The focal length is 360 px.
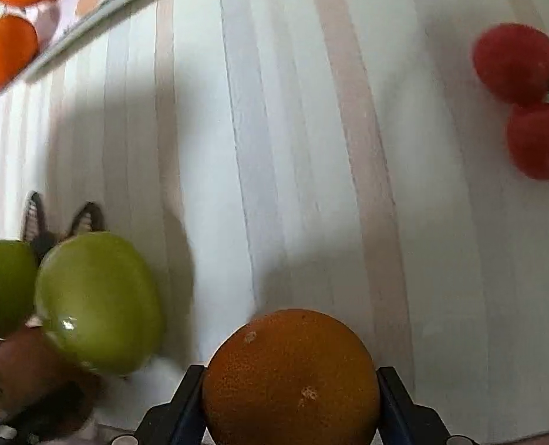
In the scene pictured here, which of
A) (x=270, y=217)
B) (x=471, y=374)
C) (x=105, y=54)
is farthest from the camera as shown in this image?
(x=105, y=54)

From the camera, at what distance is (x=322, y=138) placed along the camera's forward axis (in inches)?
5.47

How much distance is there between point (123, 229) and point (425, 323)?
0.481 ft

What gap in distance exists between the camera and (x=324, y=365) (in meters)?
0.086

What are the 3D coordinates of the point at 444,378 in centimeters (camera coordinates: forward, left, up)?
(11.5, -6.4, -5.6)

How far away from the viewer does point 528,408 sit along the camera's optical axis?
0.101 m

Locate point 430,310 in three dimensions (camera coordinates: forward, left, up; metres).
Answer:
(0.120, -0.057, -0.031)

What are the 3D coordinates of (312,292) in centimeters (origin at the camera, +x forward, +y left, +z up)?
(13.7, -1.4, -2.7)

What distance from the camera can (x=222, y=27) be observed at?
0.161 metres

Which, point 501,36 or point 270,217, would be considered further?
point 270,217

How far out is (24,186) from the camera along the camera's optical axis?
0.218 meters

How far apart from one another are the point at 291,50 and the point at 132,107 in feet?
0.290

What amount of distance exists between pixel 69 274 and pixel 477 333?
0.515 feet

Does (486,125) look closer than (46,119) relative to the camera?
Yes

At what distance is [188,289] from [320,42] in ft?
0.403

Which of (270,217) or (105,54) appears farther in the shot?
(105,54)

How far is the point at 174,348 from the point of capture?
159mm

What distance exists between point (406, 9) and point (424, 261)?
10.7 centimetres

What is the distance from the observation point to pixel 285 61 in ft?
0.483

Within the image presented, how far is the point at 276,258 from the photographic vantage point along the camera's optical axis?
0.143 m

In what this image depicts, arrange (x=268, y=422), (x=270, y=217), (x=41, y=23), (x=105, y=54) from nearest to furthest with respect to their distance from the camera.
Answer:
(x=268, y=422), (x=270, y=217), (x=105, y=54), (x=41, y=23)

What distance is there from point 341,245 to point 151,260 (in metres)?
0.090

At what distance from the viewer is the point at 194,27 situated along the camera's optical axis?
0.550 ft
